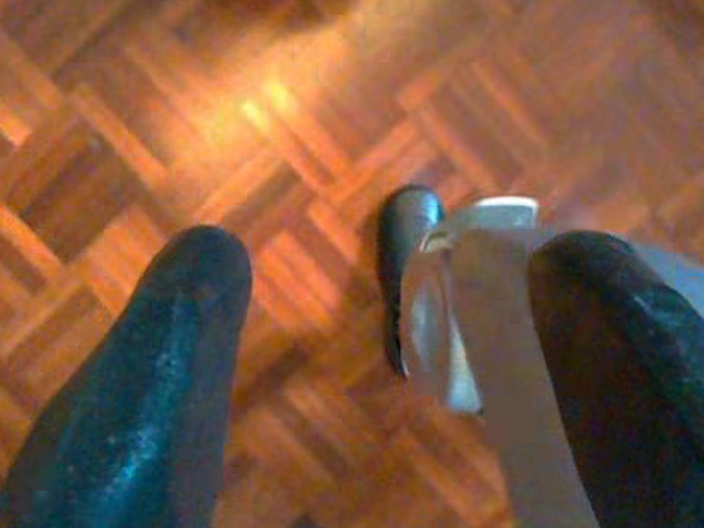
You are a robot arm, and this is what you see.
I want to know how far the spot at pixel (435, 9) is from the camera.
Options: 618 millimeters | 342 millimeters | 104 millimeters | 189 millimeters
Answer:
618 millimeters
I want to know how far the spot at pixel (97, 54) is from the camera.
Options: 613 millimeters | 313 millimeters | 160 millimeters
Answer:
613 millimeters
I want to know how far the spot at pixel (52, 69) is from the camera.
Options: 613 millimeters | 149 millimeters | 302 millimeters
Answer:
613 millimeters
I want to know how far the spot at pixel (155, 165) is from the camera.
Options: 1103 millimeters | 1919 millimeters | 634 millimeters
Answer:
634 millimeters
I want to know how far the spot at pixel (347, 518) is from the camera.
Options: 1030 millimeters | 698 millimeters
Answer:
698 millimeters
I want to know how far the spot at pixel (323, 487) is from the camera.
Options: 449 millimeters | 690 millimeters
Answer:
690 millimeters
